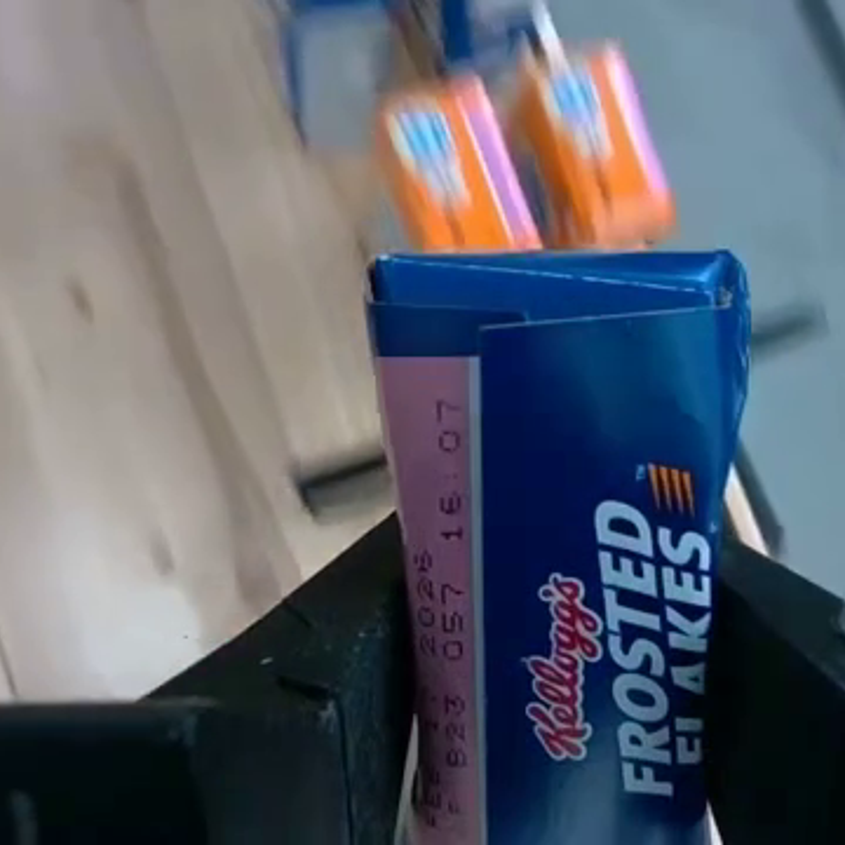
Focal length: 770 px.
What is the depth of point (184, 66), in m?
0.39
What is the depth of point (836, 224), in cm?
136.7
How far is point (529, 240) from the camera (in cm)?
27.6
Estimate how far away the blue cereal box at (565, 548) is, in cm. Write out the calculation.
Physical span ~ 3.0 cm
Endpoints: (407, 548), (717, 548)
Apparent span = 717 - 407 = 310 px
Depth = focal length * physical span / apparent span = 770 * 3.0 / 310 = 7.5 cm
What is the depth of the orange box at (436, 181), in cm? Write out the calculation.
Physical span ~ 4.4 cm
Endpoints: (392, 197), (507, 156)
Apparent span = sqrt((507 - 392)**2 + (197 - 156)**2) = 122 px
Depth = focal length * physical span / apparent span = 770 * 4.4 / 122 = 27.8 cm
